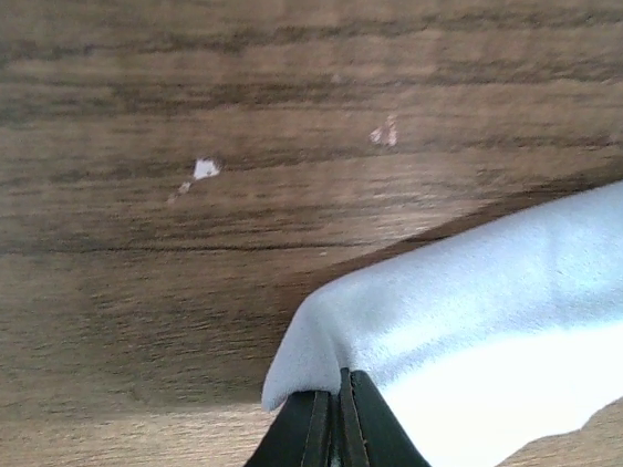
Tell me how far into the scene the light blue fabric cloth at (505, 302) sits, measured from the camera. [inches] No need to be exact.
roughly 4 inches
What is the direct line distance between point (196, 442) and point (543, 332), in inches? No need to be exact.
roughly 3 inches
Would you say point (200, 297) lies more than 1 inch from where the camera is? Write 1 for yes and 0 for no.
1
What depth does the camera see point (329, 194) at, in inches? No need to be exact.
roughly 3 inches
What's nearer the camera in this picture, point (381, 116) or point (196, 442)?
point (381, 116)
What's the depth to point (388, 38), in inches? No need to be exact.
roughly 3 inches
